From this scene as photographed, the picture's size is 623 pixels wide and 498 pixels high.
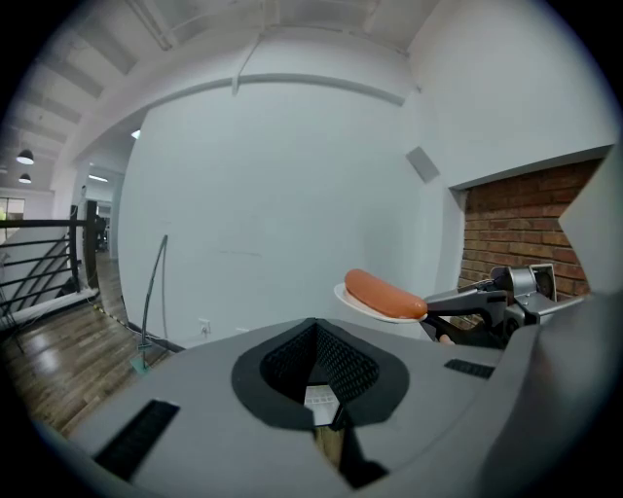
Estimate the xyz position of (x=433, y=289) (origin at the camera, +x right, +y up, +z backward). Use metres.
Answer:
(0.700, -0.244, -0.694)

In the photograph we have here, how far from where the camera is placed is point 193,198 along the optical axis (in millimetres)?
708

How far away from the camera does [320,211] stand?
0.764m

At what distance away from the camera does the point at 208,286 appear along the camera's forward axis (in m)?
0.748

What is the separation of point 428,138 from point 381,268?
0.867 metres

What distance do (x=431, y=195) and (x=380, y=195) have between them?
1.157 ft

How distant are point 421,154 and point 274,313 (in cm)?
127.7

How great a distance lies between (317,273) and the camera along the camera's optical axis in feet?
2.569

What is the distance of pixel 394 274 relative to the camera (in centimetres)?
81.5

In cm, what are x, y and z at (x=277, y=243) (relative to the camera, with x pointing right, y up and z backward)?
(-18.3, 2.0, -76.0)

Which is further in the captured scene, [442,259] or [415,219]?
[415,219]

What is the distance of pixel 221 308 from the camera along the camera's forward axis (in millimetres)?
761

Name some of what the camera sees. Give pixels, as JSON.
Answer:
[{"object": "plate", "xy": [352, 302]}]

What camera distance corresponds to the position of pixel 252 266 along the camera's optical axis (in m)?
0.758

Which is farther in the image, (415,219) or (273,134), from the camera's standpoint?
(415,219)

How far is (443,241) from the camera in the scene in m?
0.676

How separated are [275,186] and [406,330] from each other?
123.5 cm
